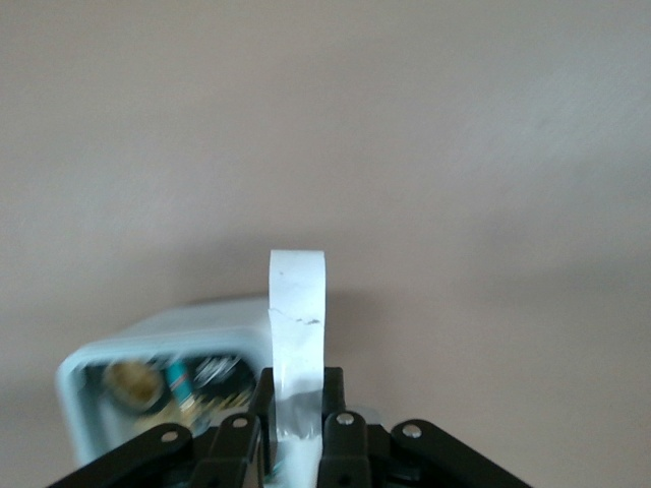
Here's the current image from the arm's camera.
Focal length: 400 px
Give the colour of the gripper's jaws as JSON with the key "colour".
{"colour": "black"}

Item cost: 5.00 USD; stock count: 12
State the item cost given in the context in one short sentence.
The item cost is 5.00 USD.

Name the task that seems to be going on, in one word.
Grasping

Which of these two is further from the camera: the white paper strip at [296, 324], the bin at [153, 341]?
The bin

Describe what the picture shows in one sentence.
A black gripper holds a flat white strip upright in front of a plain beige-grey surface, with a pale container of assorted small items behind it on the left.

